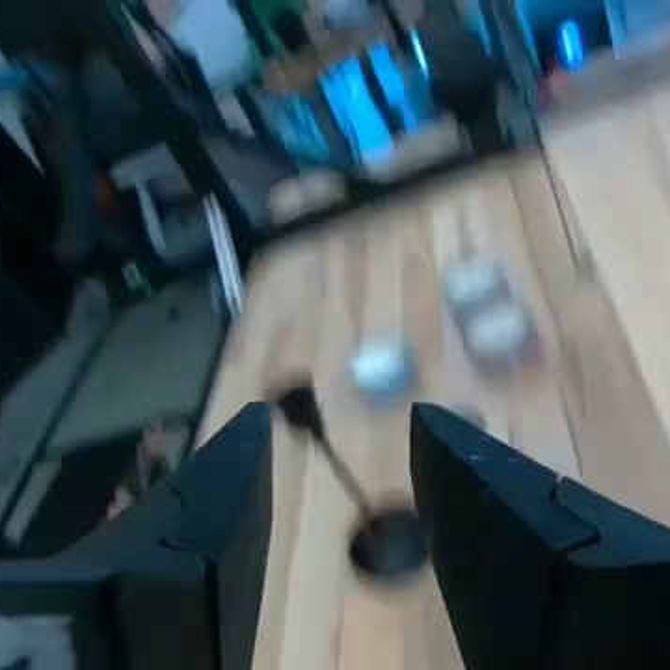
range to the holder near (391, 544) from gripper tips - 0.361 metres
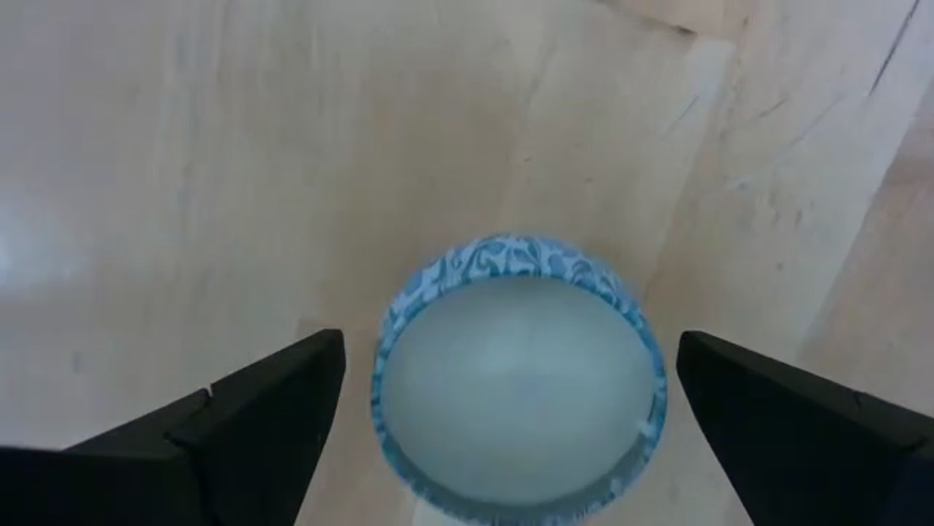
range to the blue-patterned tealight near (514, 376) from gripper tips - 0.014 metres
